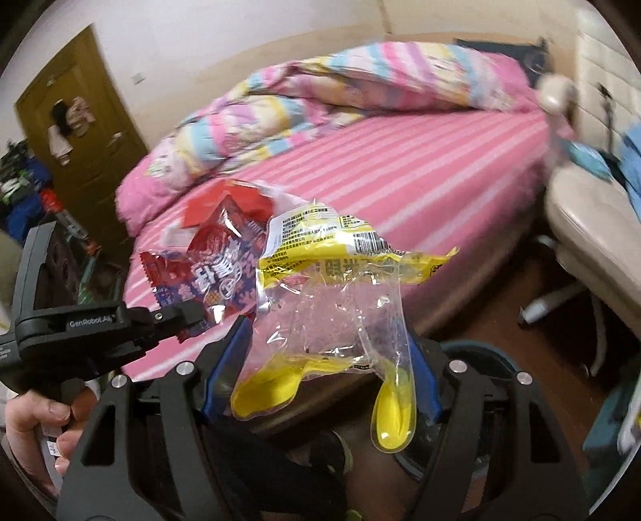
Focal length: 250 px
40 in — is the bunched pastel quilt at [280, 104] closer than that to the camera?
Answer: Yes
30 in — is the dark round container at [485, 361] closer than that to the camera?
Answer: Yes
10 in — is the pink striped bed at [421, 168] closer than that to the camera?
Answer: No
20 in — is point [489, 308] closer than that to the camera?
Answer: No
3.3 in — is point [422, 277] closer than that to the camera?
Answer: No
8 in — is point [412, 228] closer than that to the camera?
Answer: No
